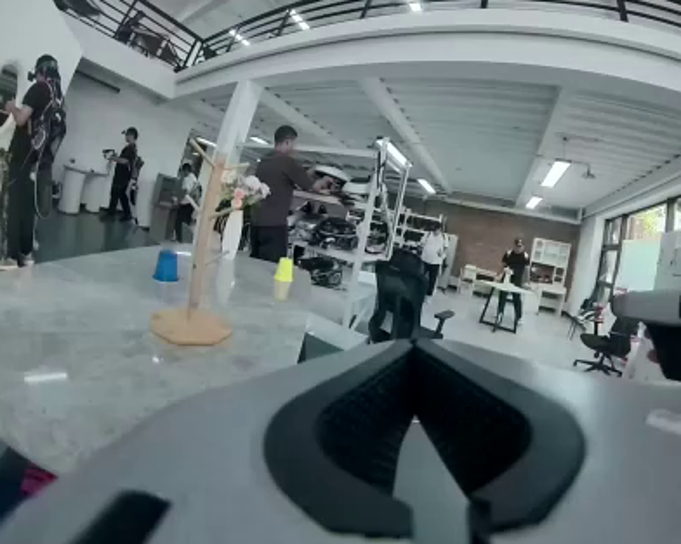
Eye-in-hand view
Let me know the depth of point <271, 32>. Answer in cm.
284.2
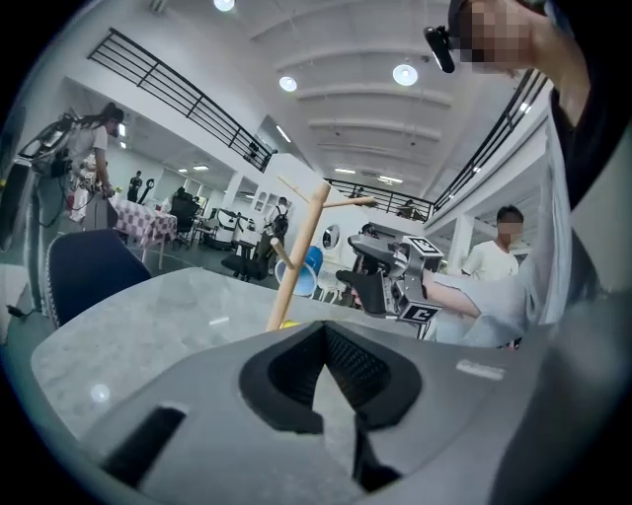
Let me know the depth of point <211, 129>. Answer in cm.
290.7
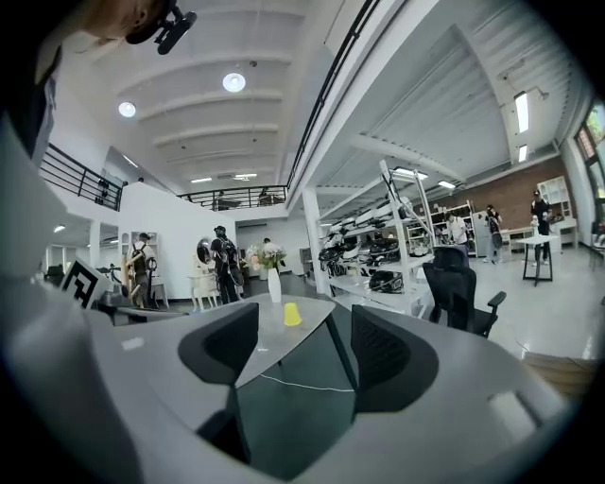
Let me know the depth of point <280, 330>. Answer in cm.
49.3
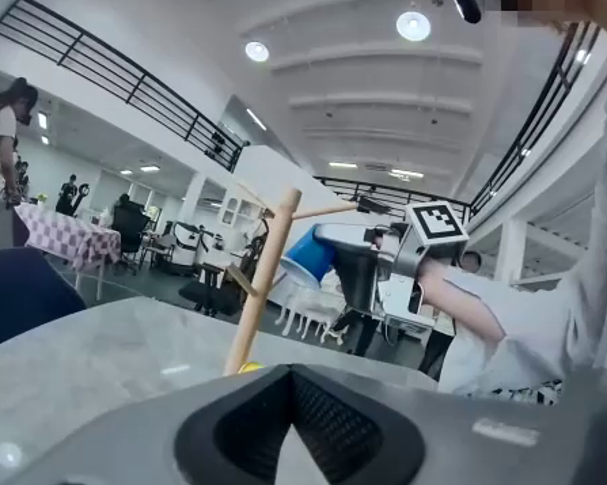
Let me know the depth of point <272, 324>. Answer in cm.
294.0
